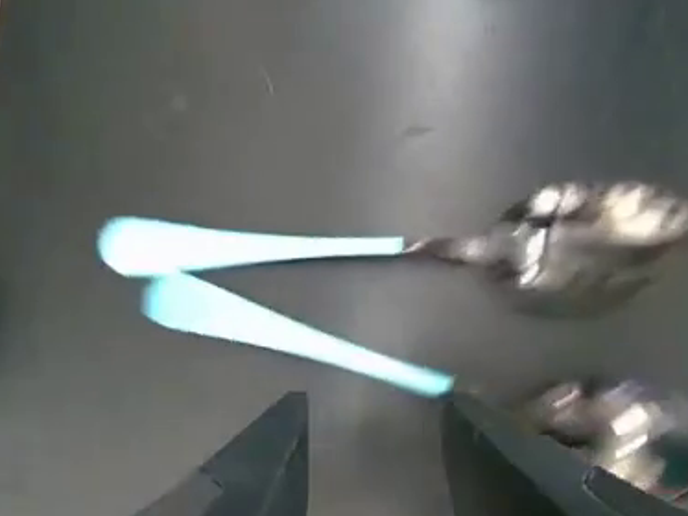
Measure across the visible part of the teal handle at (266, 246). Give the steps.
True size ≈ 9.9 cm
Edge pixels: (98, 246), (403, 246)
Size in the image = 403 - 98 = 305 px
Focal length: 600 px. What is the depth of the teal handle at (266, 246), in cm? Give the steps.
Depth = focal length × true size / size in the image = 600 × 9.9 / 305 = 19.5 cm
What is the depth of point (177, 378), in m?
0.187
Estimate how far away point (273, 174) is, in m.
0.193
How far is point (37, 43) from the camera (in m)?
0.212
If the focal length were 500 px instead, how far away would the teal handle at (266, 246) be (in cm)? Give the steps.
Depth = focal length × true size / size in the image = 500 × 9.9 / 305 = 16.2 cm
